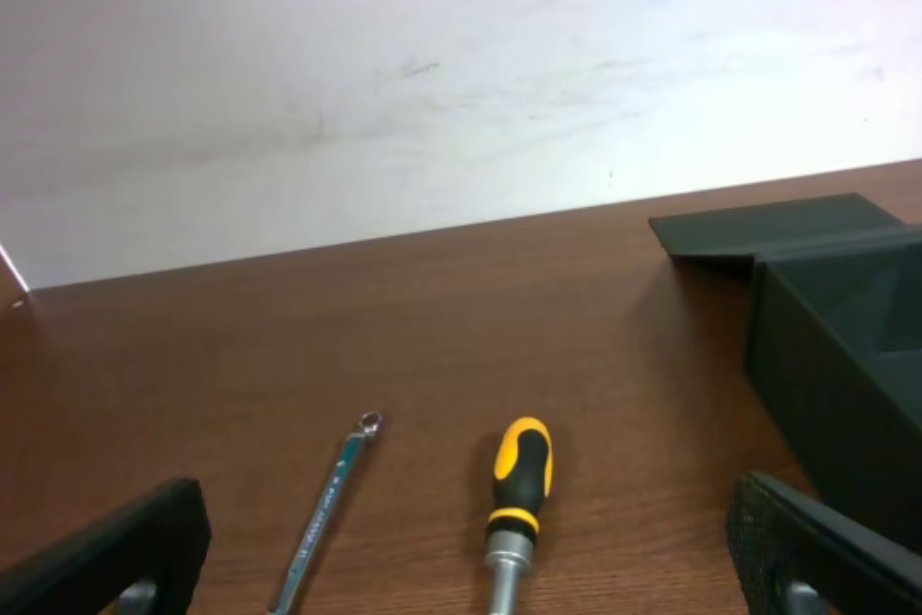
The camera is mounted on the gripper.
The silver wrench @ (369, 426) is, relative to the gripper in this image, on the left.
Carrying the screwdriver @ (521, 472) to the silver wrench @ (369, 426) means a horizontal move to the left in the frame.
